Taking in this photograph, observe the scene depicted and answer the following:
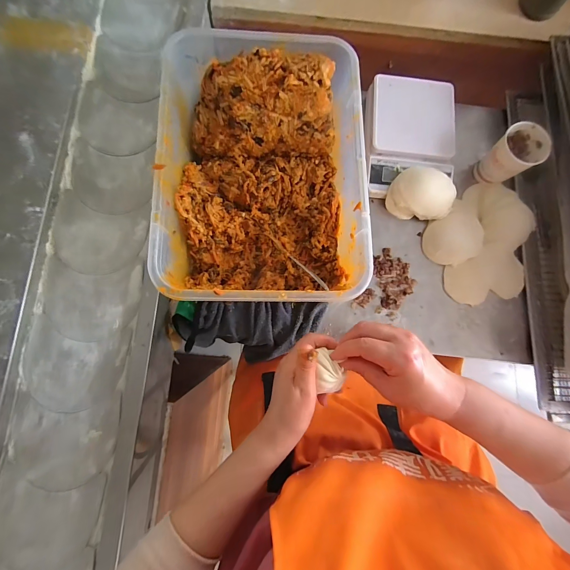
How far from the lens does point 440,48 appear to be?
55.2 centimetres

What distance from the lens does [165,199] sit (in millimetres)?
357

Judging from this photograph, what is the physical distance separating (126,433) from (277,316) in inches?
10.52

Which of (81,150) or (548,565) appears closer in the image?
(548,565)

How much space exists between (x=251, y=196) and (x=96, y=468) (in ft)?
1.448

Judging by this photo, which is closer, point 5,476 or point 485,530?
point 485,530

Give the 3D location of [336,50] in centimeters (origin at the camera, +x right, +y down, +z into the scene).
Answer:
(7.5, -34.1, 40.3)

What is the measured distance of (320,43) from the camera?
402 millimetres

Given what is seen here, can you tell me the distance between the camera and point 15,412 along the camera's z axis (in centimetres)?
39.5

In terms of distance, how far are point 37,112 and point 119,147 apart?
0.135 m

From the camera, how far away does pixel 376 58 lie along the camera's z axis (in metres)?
0.564

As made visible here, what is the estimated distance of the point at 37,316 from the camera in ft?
1.353

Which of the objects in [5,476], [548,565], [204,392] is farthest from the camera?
[204,392]

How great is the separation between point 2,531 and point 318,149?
69.9 centimetres

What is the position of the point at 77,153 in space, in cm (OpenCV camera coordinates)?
(-33.2, -21.1, 44.4)

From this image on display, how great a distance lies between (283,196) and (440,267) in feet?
0.982

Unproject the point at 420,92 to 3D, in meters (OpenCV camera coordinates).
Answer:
(0.244, -0.346, 0.500)

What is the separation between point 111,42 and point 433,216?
2.066ft

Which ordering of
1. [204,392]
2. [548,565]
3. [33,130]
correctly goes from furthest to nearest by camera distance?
[204,392] → [33,130] → [548,565]

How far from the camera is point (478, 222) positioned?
1.599 ft

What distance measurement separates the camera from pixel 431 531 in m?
0.222

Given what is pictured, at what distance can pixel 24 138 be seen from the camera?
431mm

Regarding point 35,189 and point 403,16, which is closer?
point 35,189
